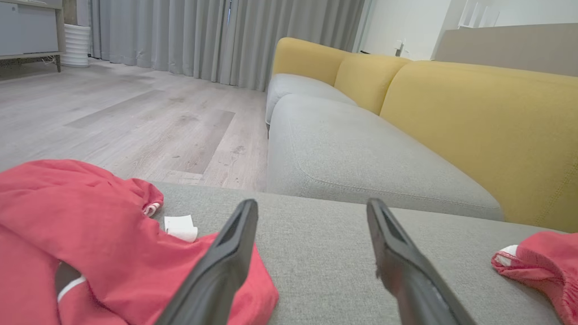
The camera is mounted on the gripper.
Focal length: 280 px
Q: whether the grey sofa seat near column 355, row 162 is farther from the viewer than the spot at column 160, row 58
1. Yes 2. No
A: 2
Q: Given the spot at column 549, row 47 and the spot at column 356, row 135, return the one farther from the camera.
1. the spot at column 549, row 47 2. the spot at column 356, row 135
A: 1
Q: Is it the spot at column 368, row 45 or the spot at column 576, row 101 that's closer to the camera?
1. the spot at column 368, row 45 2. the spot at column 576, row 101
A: 2
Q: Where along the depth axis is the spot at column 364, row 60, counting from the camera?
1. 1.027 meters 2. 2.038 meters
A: 2
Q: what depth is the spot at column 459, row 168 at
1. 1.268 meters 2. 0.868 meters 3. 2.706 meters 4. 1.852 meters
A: 2
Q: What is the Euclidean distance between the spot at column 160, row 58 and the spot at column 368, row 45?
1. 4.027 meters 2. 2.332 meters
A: 2
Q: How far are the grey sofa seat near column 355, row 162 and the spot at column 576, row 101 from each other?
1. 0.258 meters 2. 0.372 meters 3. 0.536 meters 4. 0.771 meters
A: 3
